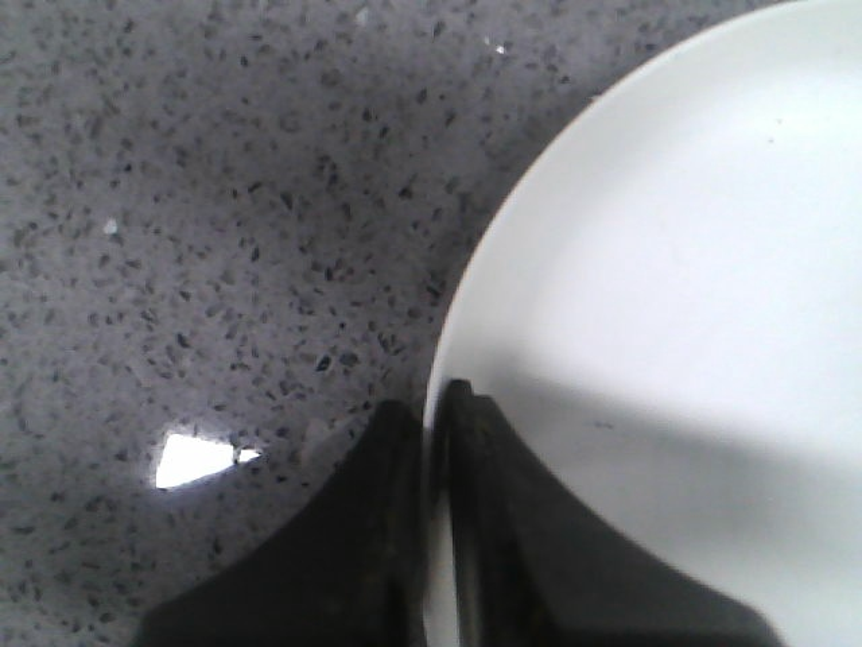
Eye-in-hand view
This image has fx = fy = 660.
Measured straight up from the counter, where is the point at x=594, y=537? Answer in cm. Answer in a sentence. It's 5.5 cm up.
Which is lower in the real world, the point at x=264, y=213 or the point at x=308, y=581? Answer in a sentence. The point at x=264, y=213 is lower.
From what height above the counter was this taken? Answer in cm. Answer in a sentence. It's 13.1 cm up.
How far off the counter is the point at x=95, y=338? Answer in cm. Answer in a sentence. It's 0.0 cm up.
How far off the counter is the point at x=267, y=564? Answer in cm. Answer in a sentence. It's 5.9 cm up.
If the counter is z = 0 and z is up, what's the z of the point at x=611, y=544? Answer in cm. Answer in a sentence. It's 5.6 cm up.
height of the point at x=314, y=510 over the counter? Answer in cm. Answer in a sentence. Its height is 4.6 cm.
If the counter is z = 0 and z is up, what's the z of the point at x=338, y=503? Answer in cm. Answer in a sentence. It's 4.4 cm up.
